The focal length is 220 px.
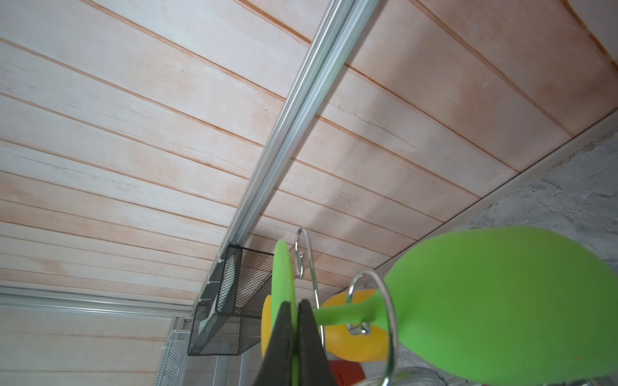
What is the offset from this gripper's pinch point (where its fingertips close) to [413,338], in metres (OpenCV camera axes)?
(0.061, 0.020, 0.014)

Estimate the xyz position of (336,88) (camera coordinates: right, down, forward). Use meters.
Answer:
(0.052, -0.118, 0.268)

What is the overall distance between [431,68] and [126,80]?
36.1cm

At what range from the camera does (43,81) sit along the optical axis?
0.255 metres

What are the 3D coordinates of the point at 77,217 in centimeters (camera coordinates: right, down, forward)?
(-41.3, 5.1, 41.3)

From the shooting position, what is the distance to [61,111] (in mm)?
280

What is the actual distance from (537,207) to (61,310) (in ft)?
3.471

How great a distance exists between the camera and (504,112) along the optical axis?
11.46 inches

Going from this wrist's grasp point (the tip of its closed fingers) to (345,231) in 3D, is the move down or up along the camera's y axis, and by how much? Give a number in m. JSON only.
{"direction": "down", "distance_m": 0.036}

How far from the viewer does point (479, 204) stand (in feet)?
1.272

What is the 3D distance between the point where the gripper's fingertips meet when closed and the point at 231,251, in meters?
0.327

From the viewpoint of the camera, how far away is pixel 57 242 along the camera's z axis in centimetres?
45.9

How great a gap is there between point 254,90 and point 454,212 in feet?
1.413

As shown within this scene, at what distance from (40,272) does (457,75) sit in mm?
913

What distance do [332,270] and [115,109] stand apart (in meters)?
0.546

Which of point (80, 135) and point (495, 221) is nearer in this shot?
point (80, 135)

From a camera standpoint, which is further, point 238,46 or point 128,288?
point 128,288

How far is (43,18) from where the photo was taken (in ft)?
0.705

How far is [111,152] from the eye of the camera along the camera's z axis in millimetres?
324

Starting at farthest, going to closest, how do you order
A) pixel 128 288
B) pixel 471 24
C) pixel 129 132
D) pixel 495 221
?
pixel 128 288, pixel 495 221, pixel 129 132, pixel 471 24

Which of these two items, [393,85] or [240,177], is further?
[240,177]

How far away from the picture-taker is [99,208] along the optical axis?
0.400 metres

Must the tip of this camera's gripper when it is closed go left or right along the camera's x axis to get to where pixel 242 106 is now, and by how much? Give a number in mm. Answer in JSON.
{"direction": "left", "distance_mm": 66}

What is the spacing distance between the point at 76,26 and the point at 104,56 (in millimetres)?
29

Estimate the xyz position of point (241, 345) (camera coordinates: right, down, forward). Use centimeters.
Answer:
(-13.7, 38.1, 56.1)

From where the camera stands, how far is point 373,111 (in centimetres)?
28.9

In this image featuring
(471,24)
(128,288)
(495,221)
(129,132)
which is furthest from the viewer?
(128,288)
